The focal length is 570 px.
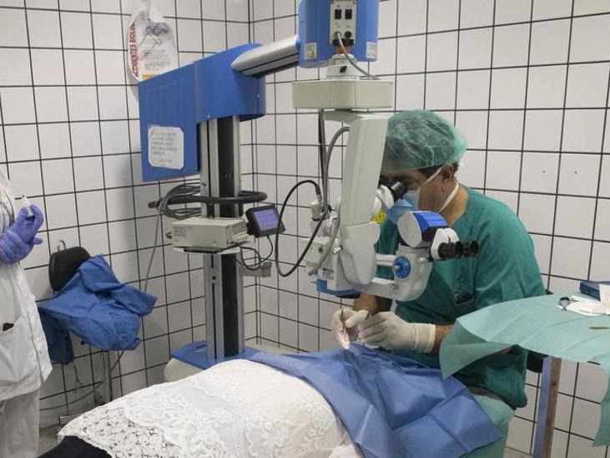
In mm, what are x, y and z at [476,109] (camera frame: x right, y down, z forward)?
(681, -481, 2353)

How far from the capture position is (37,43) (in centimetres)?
237

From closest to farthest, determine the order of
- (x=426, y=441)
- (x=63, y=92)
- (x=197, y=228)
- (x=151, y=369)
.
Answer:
(x=426, y=441) → (x=197, y=228) → (x=63, y=92) → (x=151, y=369)

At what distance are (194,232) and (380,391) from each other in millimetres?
923

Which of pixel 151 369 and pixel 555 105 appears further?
pixel 151 369

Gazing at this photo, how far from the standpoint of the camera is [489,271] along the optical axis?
161 cm

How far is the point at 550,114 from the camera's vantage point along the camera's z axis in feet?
7.17

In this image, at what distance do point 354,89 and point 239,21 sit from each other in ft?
6.77

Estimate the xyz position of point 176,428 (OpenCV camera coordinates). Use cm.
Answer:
(-26, 40, 113)

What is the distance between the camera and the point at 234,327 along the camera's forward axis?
7.76ft

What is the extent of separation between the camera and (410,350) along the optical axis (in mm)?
1647

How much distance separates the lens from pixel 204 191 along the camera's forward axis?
7.06ft

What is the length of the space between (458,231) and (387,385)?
0.50 metres

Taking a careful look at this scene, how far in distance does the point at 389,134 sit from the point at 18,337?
1310mm

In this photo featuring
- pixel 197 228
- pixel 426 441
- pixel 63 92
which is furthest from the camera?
pixel 63 92

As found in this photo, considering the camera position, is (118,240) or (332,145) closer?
(332,145)

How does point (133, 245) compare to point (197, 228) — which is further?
point (133, 245)

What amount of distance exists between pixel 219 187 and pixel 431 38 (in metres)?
1.10

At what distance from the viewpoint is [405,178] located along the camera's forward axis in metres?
1.65

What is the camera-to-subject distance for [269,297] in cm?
335

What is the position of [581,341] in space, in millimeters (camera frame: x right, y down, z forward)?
(497, 204, 1086)

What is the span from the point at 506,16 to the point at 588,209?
2.55ft

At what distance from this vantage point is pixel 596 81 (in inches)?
81.7
